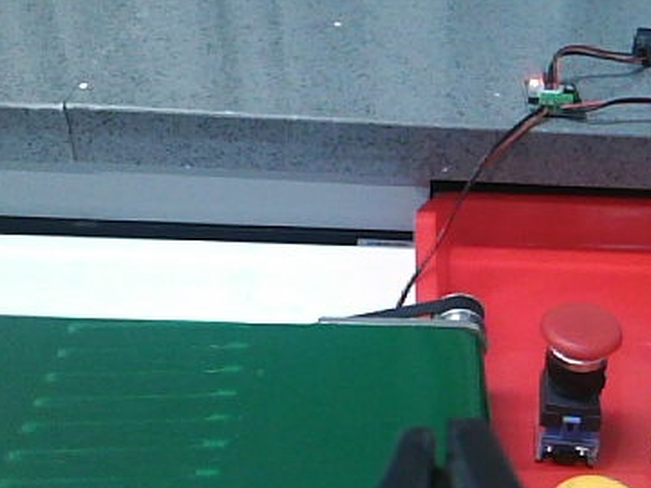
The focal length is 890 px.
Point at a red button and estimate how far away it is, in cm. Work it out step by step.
Pixel: (579, 331)
Edges: (543, 331), (621, 331)
Size in the image = 621 - 543 = 78 px
Actual size ≈ 3.6 cm
Depth = focal length · actual size / size in the image = 890 · 3.6 / 78 = 41.1 cm
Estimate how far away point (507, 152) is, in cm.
55.3
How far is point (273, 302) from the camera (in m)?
0.55
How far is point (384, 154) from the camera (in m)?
0.56
